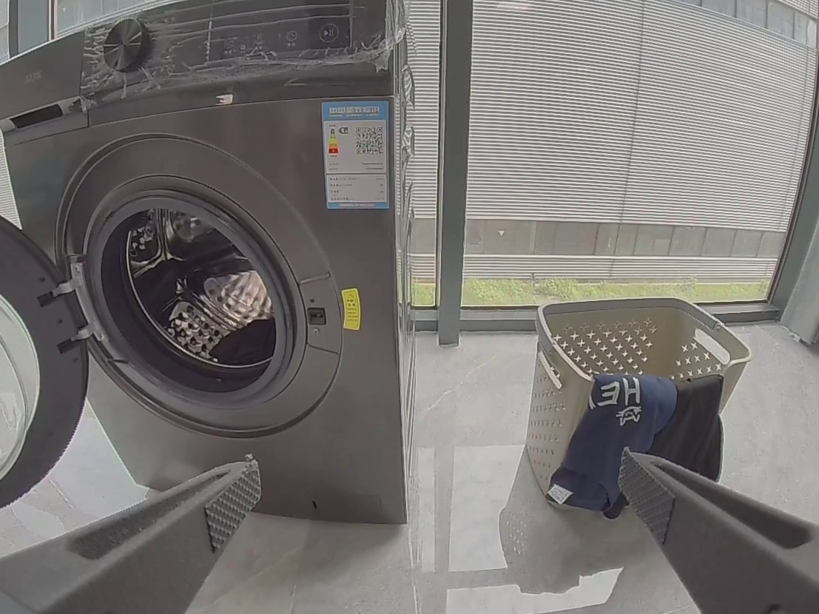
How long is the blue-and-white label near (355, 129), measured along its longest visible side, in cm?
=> Probably 10.8 cm.
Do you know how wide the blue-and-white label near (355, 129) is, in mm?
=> Roughly 66 mm.
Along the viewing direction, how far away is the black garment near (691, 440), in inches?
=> Roughly 21.5 in.
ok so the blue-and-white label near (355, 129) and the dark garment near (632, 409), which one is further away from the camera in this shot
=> The dark garment sits farther back.
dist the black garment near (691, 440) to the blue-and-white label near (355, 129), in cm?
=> Approximately 69.6 cm.
